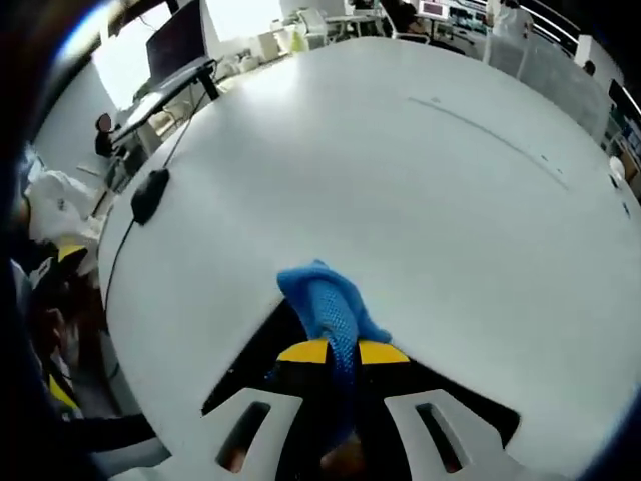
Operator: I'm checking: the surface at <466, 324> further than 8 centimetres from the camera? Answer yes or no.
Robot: yes
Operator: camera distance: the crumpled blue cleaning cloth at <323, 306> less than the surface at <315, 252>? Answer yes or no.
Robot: yes
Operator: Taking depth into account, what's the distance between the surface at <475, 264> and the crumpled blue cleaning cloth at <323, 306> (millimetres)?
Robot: 126 millimetres
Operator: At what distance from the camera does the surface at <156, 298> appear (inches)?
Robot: 6.7 inches
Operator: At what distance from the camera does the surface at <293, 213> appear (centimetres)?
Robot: 18.6 centimetres
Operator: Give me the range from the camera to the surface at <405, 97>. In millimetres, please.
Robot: 259 millimetres
